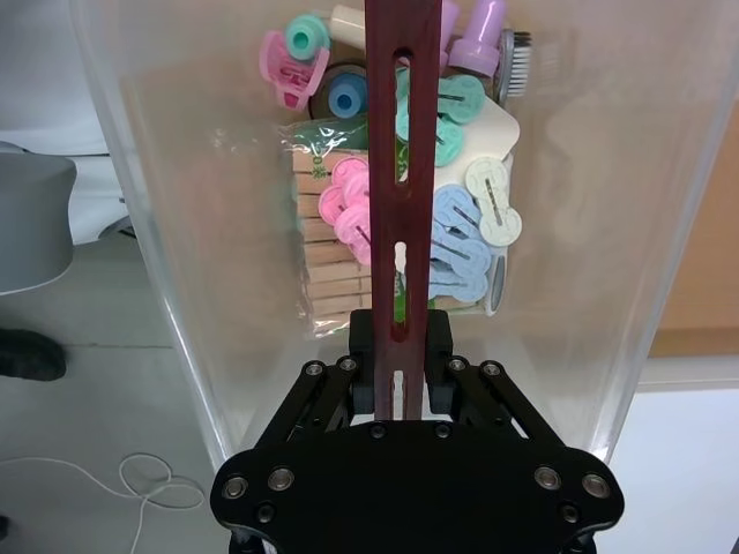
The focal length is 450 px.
Quick check: how far is the spot at <47, 98> from the spot at <183, 480>? I need it in millimetres. A rough figure will do. Reply in plain English.
Answer:
As the crow flies, the spot at <47, 98> to the spot at <183, 480> is 1094 millimeters.
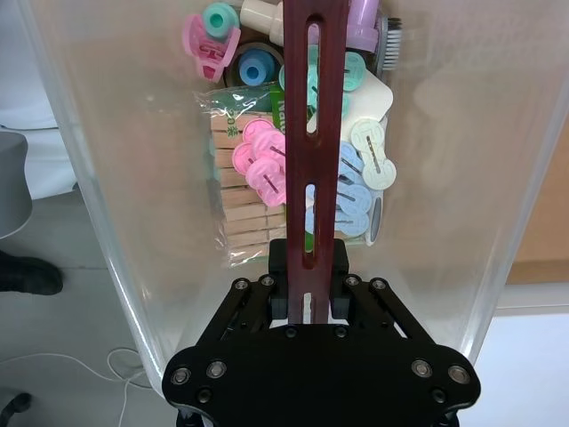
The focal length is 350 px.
Quick check: how far is the spot at <92, 406> from the spot at <34, 258>? I need it in millimetres. A rough figure will do. Reply in plain English.
Answer:
As the crow flies, the spot at <92, 406> to the spot at <34, 258> is 711 millimeters.
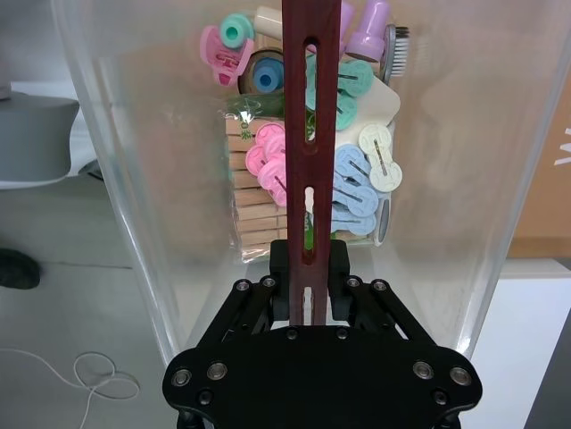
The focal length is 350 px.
Quick check: how far is the spot at <34, 109> from the spot at <430, 381>? I need it in millimetres. A rough figure will do. Reply in plain English.
Answer:
As the crow flies, the spot at <34, 109> to the spot at <430, 381> is 385 millimeters.
